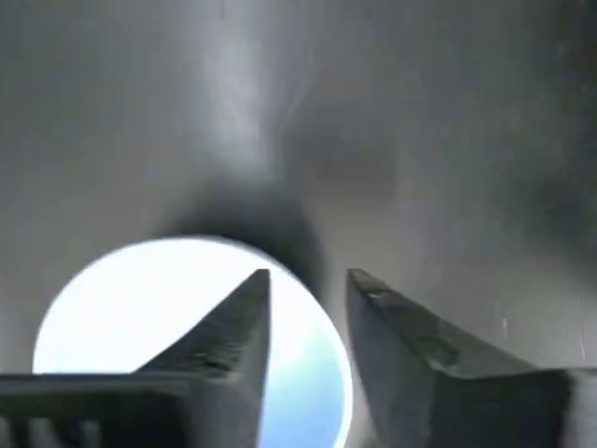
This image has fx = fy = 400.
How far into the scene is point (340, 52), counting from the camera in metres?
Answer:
0.228 m
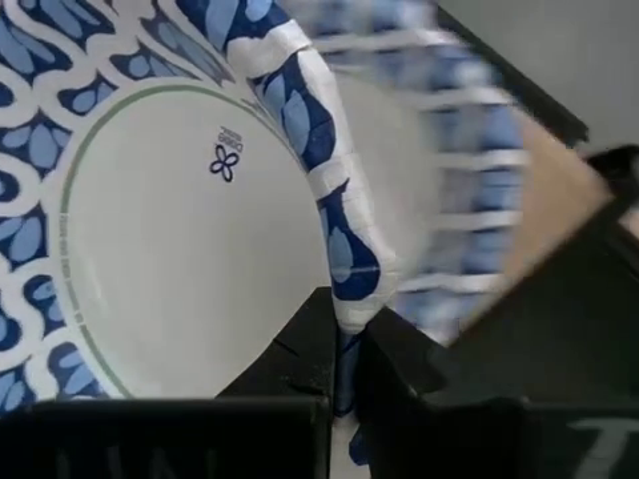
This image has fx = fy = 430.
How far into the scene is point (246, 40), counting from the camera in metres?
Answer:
0.084 m
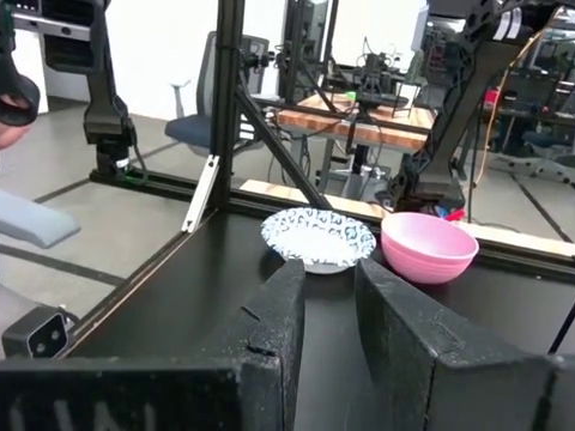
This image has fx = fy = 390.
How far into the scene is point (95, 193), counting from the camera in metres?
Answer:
2.823 m
